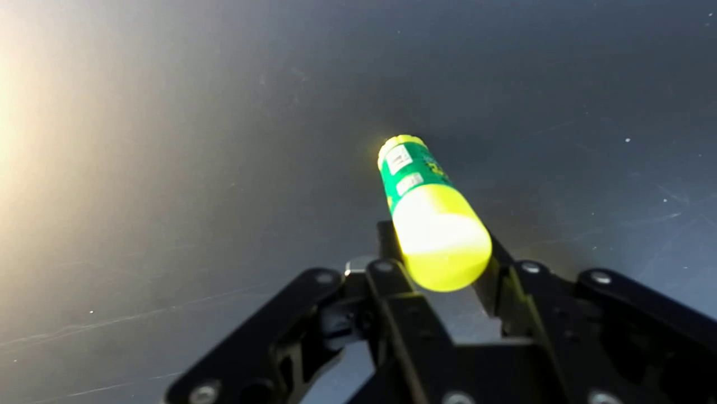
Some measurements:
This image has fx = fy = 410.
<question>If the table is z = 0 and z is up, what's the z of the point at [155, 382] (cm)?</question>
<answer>0.0 cm</answer>
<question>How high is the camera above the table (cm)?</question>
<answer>23.1 cm</answer>
